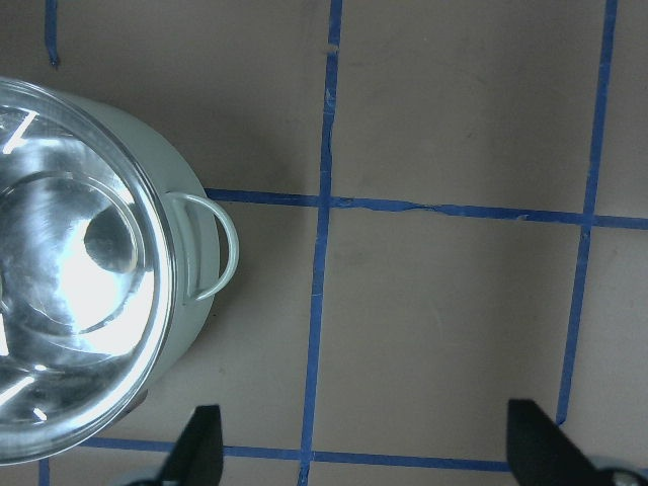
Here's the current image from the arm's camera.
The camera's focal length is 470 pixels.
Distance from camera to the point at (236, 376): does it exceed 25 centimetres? Yes.
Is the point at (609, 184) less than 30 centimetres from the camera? No.
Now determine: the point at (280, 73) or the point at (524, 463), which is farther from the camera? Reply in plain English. Comparing the point at (280, 73) with the point at (524, 463), the object at greater depth is the point at (280, 73).
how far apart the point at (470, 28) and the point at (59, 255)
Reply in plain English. A straight line from the point at (470, 28) to the point at (59, 255) would be 38.9 centimetres long.
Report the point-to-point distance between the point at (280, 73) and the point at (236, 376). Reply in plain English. Measured point to point, the point at (280, 73) and the point at (236, 376) are 27.2 centimetres apart.
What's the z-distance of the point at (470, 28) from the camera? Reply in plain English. Relative to the camera, the point at (470, 28) sits at a depth of 39.7 centimetres.
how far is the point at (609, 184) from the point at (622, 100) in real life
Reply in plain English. From the point at (622, 100) to the point at (609, 184) it is 7.3 centimetres.
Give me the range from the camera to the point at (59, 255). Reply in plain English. The camera sees the point at (59, 255) at a depth of 37.6 centimetres.
